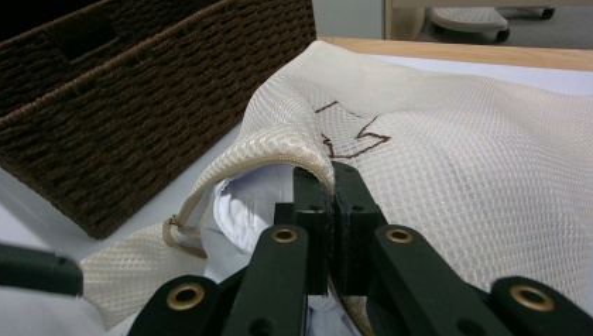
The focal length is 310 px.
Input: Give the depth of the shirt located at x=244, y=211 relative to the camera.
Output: Approximately 12.3 cm.
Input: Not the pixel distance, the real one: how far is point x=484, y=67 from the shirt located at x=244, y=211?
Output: Approximately 35.1 cm.
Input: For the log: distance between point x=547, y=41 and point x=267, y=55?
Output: Approximately 158.3 cm.
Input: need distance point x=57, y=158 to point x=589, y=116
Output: Approximately 41.4 cm.
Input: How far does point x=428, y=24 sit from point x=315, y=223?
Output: Approximately 197.0 cm.
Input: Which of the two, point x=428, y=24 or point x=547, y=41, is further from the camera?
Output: Point x=428, y=24.
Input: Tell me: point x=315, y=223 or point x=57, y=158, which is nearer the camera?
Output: Point x=315, y=223.
